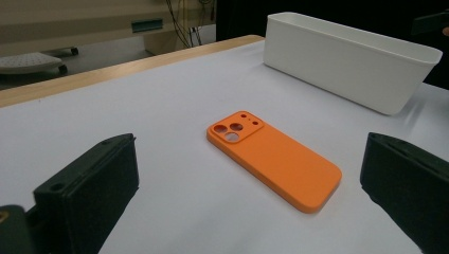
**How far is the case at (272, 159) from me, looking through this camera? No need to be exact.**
25 cm.

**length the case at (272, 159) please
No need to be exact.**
15 cm.

